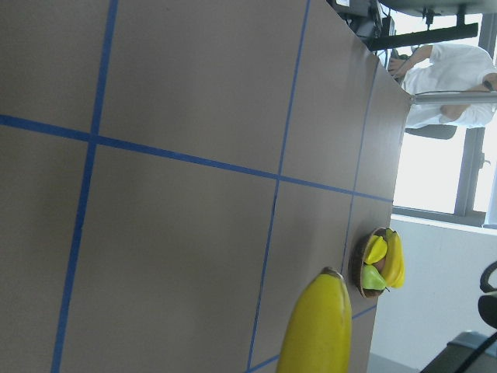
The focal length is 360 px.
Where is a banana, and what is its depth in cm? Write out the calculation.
Location: (316, 342)
Edges: (290, 319), (351, 323)
Apparent size = sqrt((351 - 290)**2 + (323 - 319)**2) = 61 px
Actual size ~ 3.6 cm
Depth = focal length * actual size / apparent size = 360 * 3.6 / 61 = 21.2 cm
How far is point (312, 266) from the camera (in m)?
0.888
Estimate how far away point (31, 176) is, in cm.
36.6
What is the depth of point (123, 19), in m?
0.423
